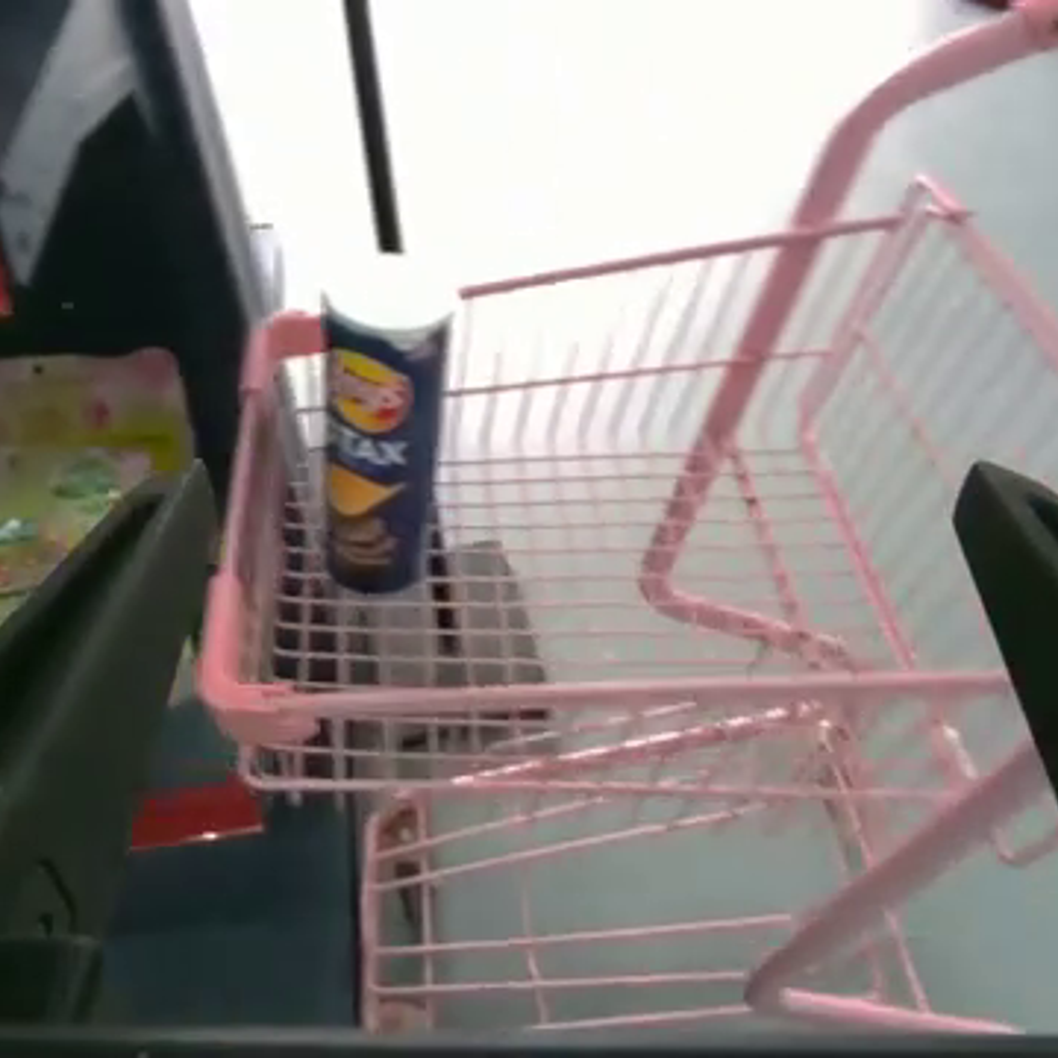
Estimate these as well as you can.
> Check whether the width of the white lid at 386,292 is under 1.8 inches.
nope
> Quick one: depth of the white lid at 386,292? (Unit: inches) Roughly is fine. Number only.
19
